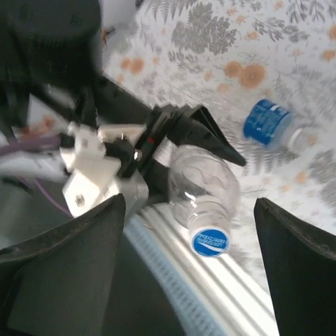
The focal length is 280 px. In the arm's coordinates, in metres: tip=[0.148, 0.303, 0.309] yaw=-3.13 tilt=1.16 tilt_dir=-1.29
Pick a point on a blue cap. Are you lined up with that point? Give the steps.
Blue cap: pixel (209, 241)
Going straight down, the gripper lands at: (300, 217)
Gap right in the picture ≈ -0.012 m
Gap up in the picture ≈ -0.024 m
Picture right, in the arm's axes = (cos(yaw), sin(yaw)) = (cos(-3.13), sin(-3.13)) = (-1.000, -0.012)
Picture up, in the arm's axes = (-sin(yaw), cos(yaw)) = (0.012, -1.000)
Move = gap right × picture right + gap up × picture up = -0.012 × (-1.000, -0.012) + (-0.024) × (0.012, -1.000) = (0.012, 0.024) m
New position = tip + move = (0.148, 0.303) + (0.012, 0.024) = (0.160, 0.327) m
Distance to move = √(0.012² + 0.024²) = 0.027 m
Lined up (within 0.02 m)? 0.027 ≥ 0.02, so no
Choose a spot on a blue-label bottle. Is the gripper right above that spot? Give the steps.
Blue-label bottle: pixel (270, 123)
Going straight down, the gripper lands at: (300, 217)
Gap right in the picture ≈ -0.019 m
Gap up in the picture ≈ 0.126 m
Picture right, in the arm's axes = (cos(yaw), sin(yaw)) = (cos(-3.13), sin(-3.13)) = (-1.000, -0.012)
Picture up, in the arm's axes = (-sin(yaw), cos(yaw)) = (0.012, -1.000)
Move = gap right × picture right + gap up × picture up = -0.019 × (-1.000, -0.012) + 0.126 × (0.012, -1.000) = (0.021, -0.126) m
New position = tip + move = (0.148, 0.303) + (0.021, -0.126) = (0.169, 0.177) m
Distance to move = √(0.021² + (-0.126)²) = 0.128 m
Lined up (within 0.02 m)? 0.128 ≥ 0.02, so no
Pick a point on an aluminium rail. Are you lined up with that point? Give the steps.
Aluminium rail: pixel (198, 293)
Going straight down, the gripper lands at: (300, 217)
Gap right in the picture ≈ -0.171 m
Gap up in the picture ≈ -0.123 m
Picture right, in the arm's axes = (cos(yaw), sin(yaw)) = (cos(-3.13), sin(-3.13)) = (-1.000, -0.012)
Picture up, in the arm's axes = (-sin(yaw), cos(yaw)) = (0.012, -1.000)
Move = gap right × picture right + gap up × picture up = -0.171 × (-1.000, -0.012) + (-0.123) × (0.012, -1.000) = (0.170, 0.125) m
New position = tip + move = (0.148, 0.303) + (0.170, 0.125) = (0.318, 0.428) m
Distance to move = √(0.170² + 0.125²) = 0.211 m
Lined up (within 0.02 m)? 0.211 ≥ 0.02, so no
